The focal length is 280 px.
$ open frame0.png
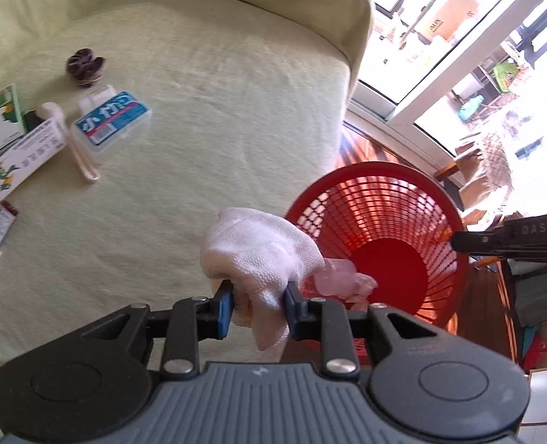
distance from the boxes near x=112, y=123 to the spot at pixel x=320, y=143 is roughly 28.4 cm
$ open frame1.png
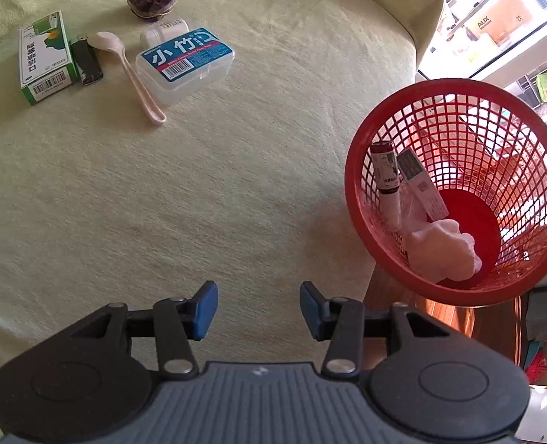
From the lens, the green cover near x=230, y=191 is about 22.4 cm away.
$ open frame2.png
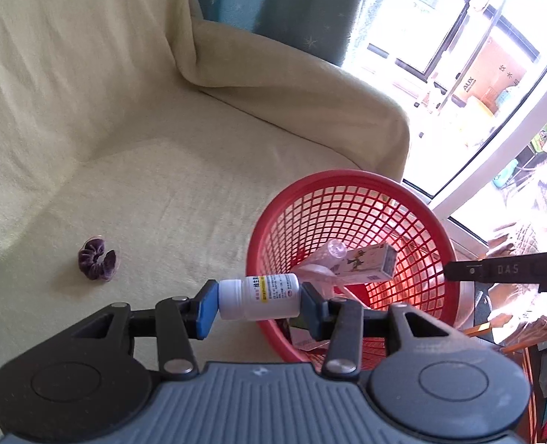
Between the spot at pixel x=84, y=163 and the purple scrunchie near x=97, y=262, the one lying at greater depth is the spot at pixel x=84, y=163.
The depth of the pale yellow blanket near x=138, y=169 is 42.0 cm.
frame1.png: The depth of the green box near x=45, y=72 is 15.7 cm.
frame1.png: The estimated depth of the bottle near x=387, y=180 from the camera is 22.2 cm.
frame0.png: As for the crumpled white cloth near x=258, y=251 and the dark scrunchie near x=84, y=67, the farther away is the dark scrunchie.
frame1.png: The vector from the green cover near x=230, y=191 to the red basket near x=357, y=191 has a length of 9.9 cm.
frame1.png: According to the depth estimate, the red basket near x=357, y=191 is 21.3 cm from the camera.
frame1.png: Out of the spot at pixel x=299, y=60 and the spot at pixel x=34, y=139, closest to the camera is the spot at pixel x=34, y=139.
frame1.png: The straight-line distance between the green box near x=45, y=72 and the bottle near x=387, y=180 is 31.2 cm.
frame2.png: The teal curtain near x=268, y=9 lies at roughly 47.4 cm from the camera.
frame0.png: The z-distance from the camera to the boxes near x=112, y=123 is 24.3 cm.
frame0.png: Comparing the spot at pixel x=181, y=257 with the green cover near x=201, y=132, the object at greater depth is the green cover near x=201, y=132.
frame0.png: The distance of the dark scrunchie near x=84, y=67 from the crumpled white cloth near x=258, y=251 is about 32.1 cm.
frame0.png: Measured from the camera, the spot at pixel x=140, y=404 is 4.5 cm away.
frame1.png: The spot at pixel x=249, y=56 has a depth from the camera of 26.4 cm.
